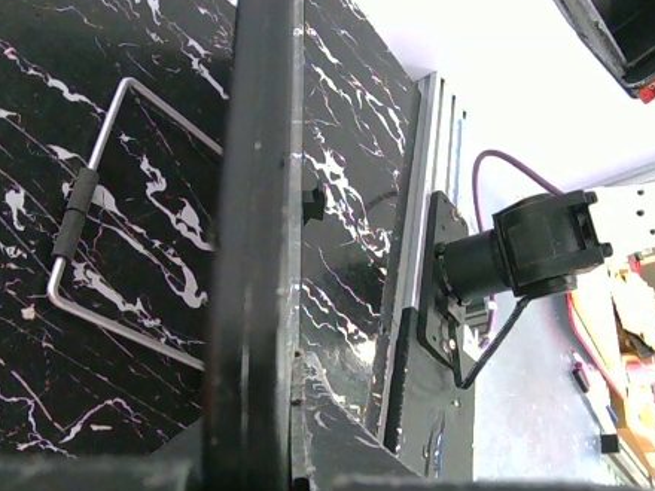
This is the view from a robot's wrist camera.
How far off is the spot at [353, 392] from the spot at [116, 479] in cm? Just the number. 41.7
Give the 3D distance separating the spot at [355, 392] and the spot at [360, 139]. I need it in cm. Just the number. 25.0
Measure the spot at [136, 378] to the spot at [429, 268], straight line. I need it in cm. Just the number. 35.4
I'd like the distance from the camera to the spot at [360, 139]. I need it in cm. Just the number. 56.9
